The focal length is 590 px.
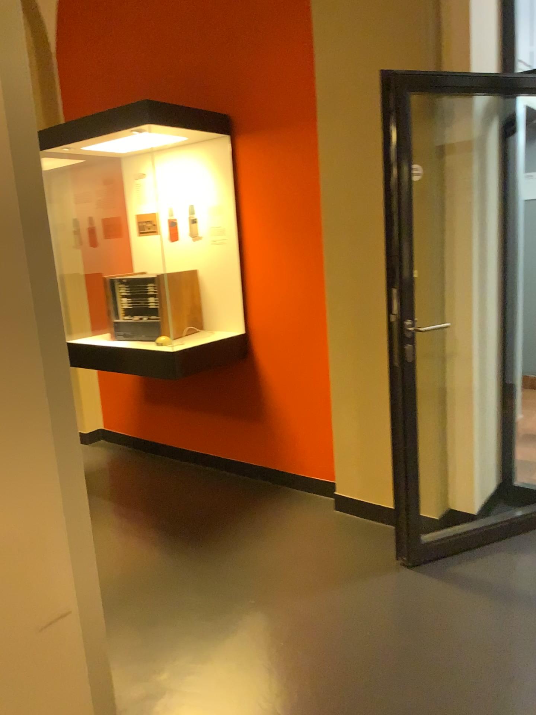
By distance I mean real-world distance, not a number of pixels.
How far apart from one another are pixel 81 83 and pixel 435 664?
3812mm

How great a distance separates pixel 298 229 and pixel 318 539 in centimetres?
156

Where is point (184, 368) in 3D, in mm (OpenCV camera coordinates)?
(-435, 100, 3127)

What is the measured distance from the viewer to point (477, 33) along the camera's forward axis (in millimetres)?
2461

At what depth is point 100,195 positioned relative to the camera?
4.05 m

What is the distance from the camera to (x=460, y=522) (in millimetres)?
2719

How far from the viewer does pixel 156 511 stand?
3.24 meters

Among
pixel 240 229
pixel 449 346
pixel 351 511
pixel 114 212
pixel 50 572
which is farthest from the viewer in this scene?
pixel 114 212

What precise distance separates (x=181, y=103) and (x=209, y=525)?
2329mm

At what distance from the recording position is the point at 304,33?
9.32ft

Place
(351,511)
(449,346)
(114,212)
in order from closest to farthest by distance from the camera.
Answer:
(449,346), (351,511), (114,212)

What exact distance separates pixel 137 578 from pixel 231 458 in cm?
123

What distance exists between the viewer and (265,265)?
10.7 ft

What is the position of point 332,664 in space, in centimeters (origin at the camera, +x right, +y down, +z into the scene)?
(22, 107, 202)

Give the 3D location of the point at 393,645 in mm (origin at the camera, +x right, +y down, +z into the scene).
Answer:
(446, 1040, 2086)

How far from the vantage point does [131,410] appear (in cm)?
426

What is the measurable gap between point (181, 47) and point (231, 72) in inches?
16.2

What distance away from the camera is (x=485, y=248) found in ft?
8.96

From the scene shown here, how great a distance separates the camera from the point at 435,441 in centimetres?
276

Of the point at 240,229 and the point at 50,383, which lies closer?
the point at 50,383

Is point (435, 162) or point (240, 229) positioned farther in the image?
point (240, 229)

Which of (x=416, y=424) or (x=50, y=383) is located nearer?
(x=50, y=383)

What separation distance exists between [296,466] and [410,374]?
1.23 m
